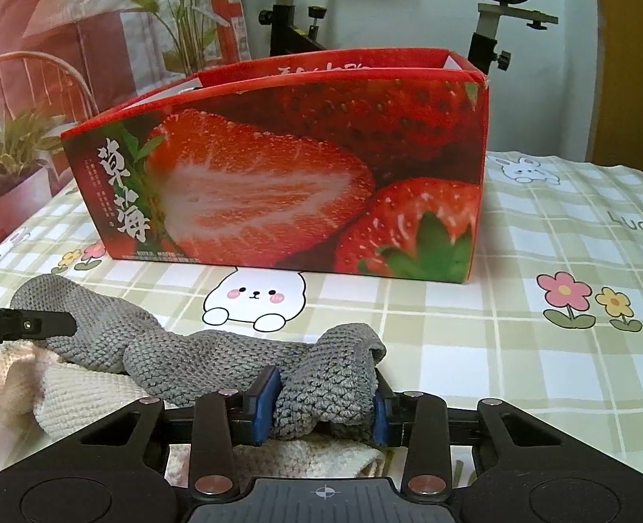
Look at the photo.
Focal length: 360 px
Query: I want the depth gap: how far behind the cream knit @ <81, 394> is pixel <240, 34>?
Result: 74.3 cm
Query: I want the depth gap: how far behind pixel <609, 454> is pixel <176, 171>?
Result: 11.4 cm
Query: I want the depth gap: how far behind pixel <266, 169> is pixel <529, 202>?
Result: 9.1 cm
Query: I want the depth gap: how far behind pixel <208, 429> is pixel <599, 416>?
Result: 5.6 cm
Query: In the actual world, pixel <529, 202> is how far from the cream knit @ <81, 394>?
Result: 36.7 cm
